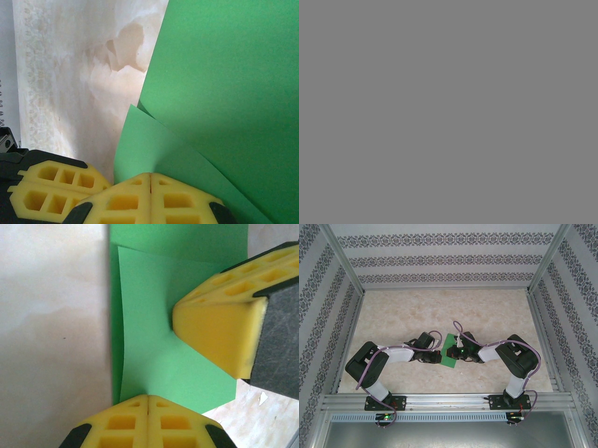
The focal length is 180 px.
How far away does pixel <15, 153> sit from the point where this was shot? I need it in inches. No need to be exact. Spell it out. five inches
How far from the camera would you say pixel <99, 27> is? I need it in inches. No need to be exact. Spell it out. five inches
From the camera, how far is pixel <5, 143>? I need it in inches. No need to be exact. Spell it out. five inches
